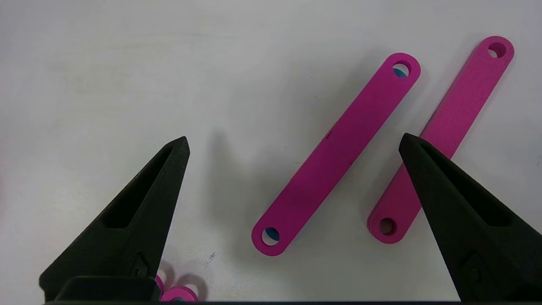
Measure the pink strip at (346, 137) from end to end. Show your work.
Real size ≈ 13.1 cm
Endpoints: (259, 250), (411, 56)
Size in pixels = √((411 − 259)² + (250 − 56)²) = 246 px
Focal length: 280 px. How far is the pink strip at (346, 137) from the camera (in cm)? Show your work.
Distance = focal length × real size / size in pixels = 280 × 13.1 / 246 = 14.9 cm
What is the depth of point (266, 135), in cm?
15.8
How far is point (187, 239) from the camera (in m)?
0.153
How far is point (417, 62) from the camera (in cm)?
14.8
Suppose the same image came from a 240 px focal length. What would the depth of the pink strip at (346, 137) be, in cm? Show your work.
Distance = focal length × real size / size in pixels = 240 × 13.1 / 246 = 12.8 cm
